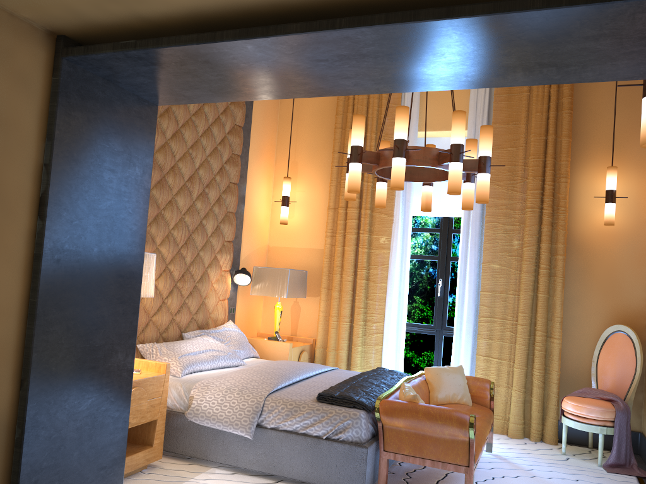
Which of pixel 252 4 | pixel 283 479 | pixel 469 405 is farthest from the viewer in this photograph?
pixel 469 405

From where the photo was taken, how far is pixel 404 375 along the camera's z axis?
4.75m

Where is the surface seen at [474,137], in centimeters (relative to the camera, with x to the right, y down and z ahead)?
(153, -118, 566)

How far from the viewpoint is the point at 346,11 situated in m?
1.79

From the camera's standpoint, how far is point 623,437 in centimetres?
452

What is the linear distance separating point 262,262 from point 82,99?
13.9 ft

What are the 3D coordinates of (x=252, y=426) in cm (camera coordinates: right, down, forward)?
(-46, 113, 364)

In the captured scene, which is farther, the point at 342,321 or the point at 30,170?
the point at 342,321

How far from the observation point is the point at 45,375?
215 centimetres

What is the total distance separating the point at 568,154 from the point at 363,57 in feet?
13.0

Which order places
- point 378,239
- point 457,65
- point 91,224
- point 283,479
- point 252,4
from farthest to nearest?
point 378,239 → point 283,479 → point 91,224 → point 457,65 → point 252,4

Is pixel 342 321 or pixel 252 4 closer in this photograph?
pixel 252 4

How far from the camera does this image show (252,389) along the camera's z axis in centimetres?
385

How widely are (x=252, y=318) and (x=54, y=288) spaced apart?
4.16 m

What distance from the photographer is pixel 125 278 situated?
2539 millimetres

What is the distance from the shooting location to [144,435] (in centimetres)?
370

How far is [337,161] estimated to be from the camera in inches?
240

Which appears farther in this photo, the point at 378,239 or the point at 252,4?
the point at 378,239

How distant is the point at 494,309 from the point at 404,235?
46.3 inches

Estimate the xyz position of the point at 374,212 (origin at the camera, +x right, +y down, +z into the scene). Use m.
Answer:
(0.54, -0.44, 5.92)

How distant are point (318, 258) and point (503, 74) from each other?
174 inches

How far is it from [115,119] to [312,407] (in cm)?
214

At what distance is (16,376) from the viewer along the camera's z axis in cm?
208
